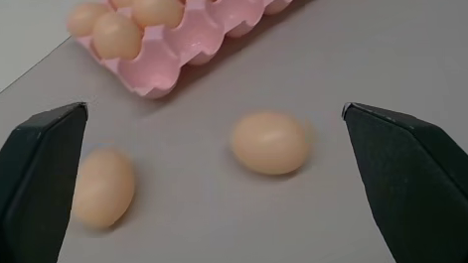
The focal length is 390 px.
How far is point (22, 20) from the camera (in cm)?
44.0
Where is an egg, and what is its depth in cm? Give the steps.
Pixel: (105, 180)
Edge pixels: (98, 228), (111, 148)
Span in pixels = sqrt((111 - 98)**2 + (228 - 148)**2) = 81 px
Physical span ~ 4.9 cm
Distance = focal length * physical span / span in pixels = 390 * 4.9 / 81 = 23.6 cm
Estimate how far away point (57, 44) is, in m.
0.392
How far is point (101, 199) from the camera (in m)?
0.226
